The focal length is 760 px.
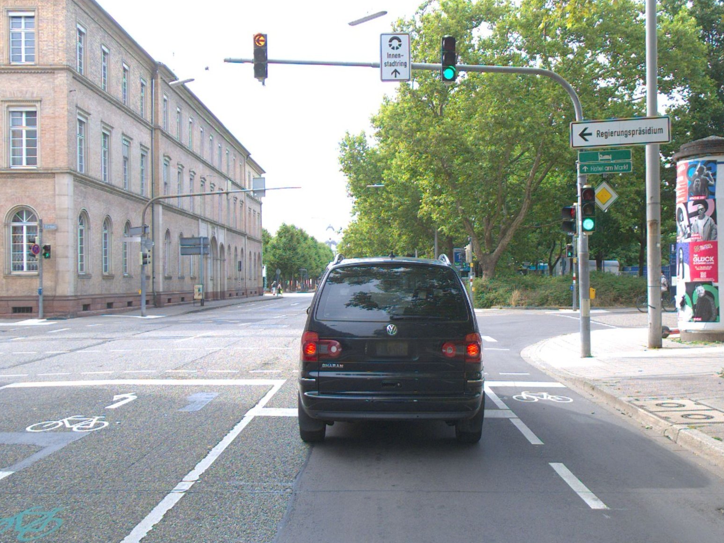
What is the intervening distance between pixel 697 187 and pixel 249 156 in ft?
207

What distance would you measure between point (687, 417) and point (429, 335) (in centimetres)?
341

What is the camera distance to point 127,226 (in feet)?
134

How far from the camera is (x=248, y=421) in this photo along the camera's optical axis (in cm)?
833

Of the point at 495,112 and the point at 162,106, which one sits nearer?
the point at 495,112

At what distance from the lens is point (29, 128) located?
32806 millimetres

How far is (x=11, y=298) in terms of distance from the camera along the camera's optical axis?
1282 inches

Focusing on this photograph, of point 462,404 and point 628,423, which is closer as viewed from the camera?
point 462,404

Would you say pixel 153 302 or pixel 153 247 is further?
pixel 153 302

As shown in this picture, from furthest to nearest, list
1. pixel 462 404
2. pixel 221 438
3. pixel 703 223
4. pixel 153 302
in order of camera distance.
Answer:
1. pixel 153 302
2. pixel 703 223
3. pixel 221 438
4. pixel 462 404

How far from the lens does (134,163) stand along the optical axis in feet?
136

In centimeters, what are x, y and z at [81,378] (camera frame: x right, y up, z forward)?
(-444, -160, 1220)

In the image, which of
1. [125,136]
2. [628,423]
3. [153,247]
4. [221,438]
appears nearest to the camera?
[221,438]

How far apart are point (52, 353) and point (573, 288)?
78.4 ft

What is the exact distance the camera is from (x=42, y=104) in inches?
1286

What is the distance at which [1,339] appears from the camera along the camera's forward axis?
2204 cm

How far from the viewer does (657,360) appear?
1326 centimetres

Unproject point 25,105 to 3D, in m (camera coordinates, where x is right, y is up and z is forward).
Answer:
(-14.22, 6.70, 32.69)

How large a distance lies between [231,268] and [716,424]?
61.6 m

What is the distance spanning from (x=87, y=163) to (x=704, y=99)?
28.6m

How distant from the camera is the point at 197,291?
48.5 m

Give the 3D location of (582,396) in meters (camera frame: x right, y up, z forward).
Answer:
(2.95, -1.61, 10.09)

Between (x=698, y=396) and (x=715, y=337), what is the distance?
24.4 feet
